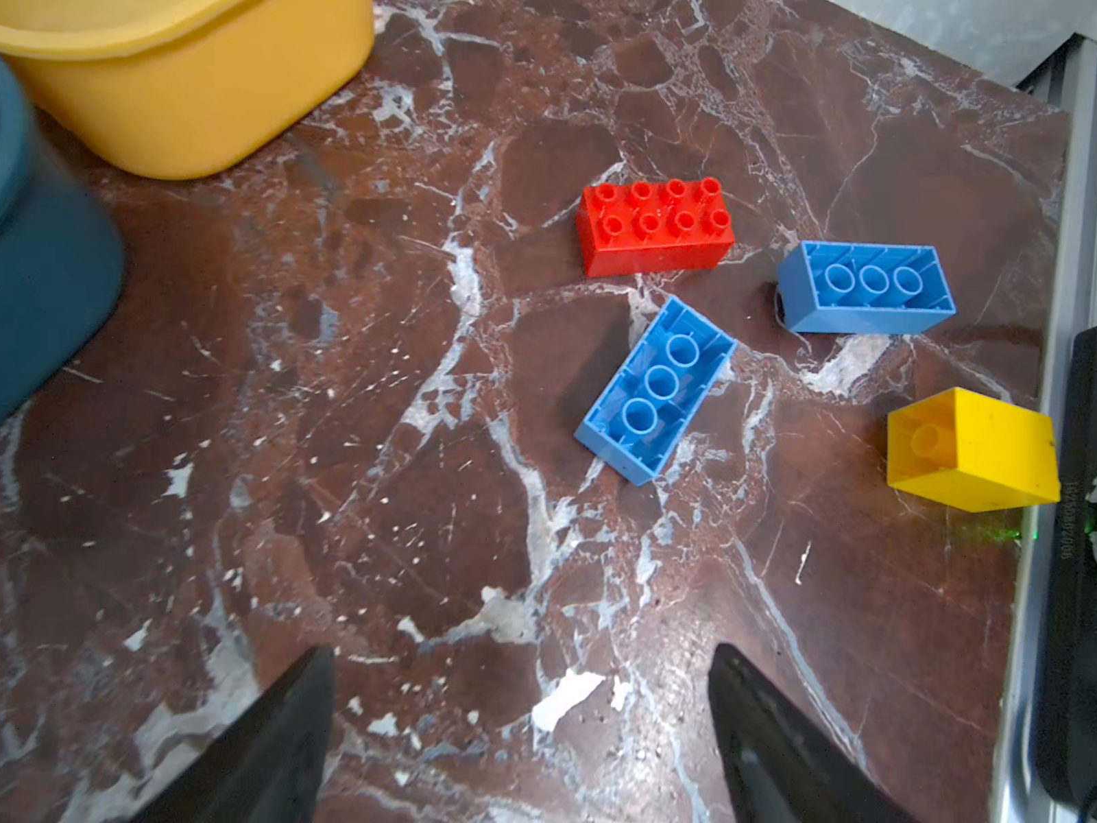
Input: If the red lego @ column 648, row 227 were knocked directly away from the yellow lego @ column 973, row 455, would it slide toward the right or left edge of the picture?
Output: left
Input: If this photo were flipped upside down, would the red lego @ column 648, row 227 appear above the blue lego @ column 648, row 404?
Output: no
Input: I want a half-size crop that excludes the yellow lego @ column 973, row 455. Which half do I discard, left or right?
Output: right
